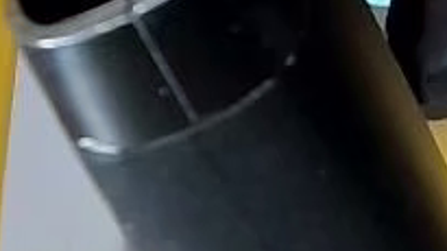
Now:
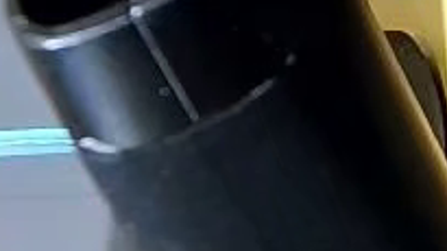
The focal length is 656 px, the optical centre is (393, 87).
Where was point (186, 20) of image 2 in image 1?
on the gripper
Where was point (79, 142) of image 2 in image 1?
on the gripper
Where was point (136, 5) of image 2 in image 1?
on the gripper
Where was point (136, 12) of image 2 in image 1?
on the gripper
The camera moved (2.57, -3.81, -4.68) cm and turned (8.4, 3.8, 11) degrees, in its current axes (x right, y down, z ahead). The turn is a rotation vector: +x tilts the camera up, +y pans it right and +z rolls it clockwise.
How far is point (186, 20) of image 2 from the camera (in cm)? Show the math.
Match in image 1: it moves with the camera, so can't triangulate
Depth by eye: about 5.4 cm
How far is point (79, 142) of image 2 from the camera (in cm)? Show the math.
Match in image 1: it moves with the camera, so can't triangulate
Depth by eye: about 6.0 cm
